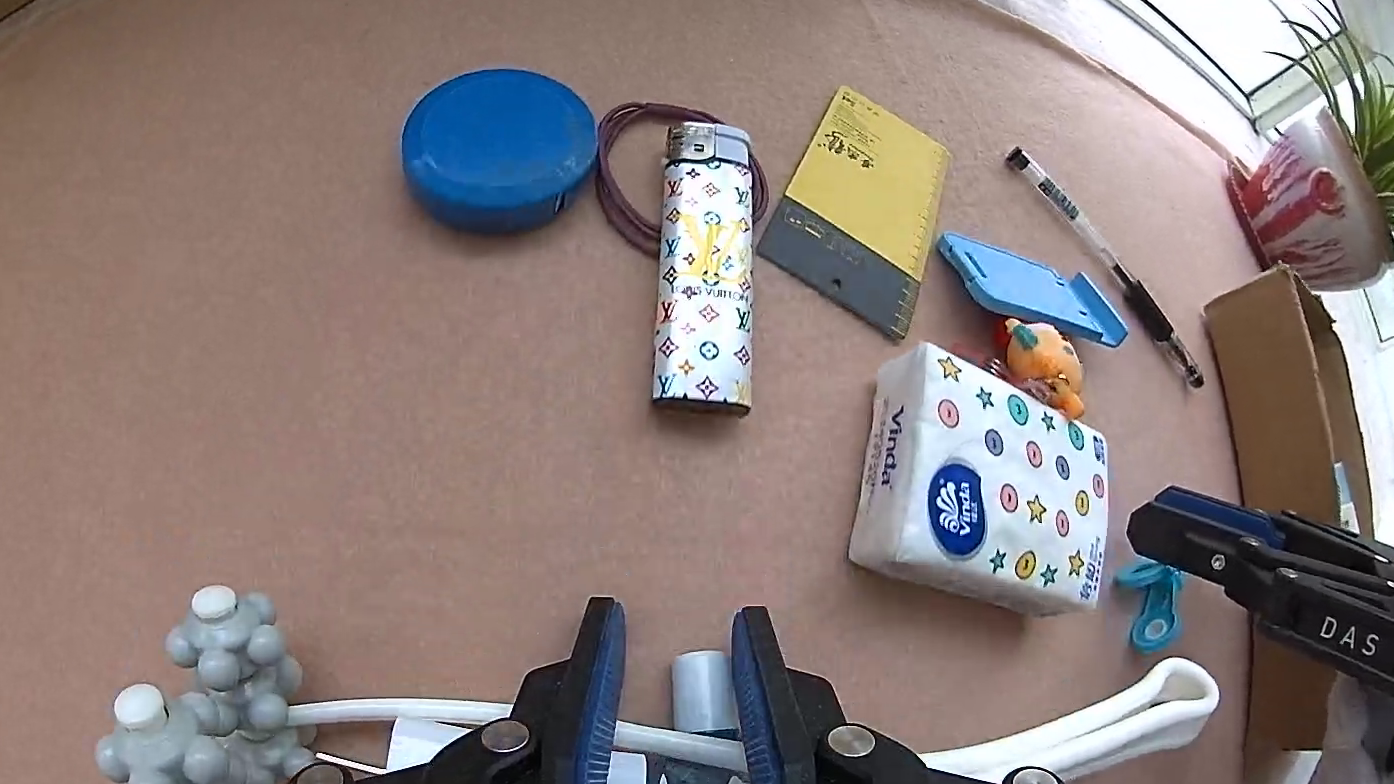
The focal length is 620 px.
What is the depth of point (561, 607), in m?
0.124
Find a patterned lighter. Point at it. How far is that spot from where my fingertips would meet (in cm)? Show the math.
Where the fingertips would meet: pixel (677, 618), depth ≈ 13.1 cm
Patterned lighter: pixel (706, 286), depth ≈ 13.8 cm
Ahead = object depth − fingertip depth = 13.8 − 13.1 = 0.7 cm
Right of the fingertips ≈ 0.7 cm
Down from the fingertips ≈ -7.4 cm
Total distance = √(ahead² + right² + down²) = √(0.7² + 0.7² + (-7.4)²) = 7.5 cm
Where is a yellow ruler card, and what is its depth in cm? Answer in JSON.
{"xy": [863, 205], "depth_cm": 17.3}
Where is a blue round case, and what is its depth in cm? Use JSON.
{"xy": [500, 148], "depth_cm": 13.1}
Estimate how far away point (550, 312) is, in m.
0.138
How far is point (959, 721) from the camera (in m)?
0.146
